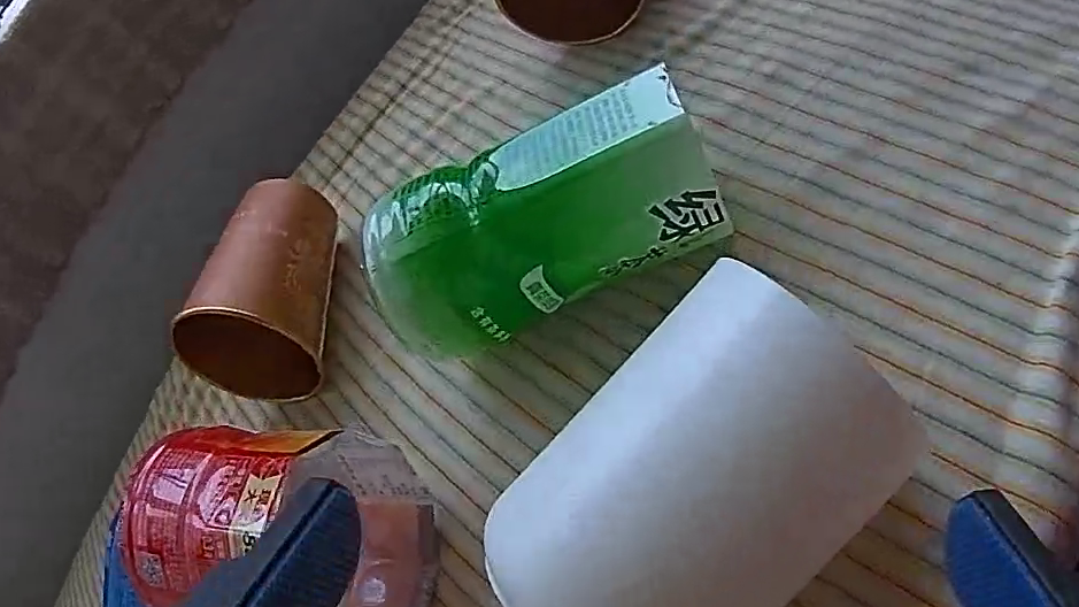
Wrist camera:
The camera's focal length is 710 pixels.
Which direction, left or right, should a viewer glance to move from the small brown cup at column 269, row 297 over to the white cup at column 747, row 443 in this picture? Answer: right
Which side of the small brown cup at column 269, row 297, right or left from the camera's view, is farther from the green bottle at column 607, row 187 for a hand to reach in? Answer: left
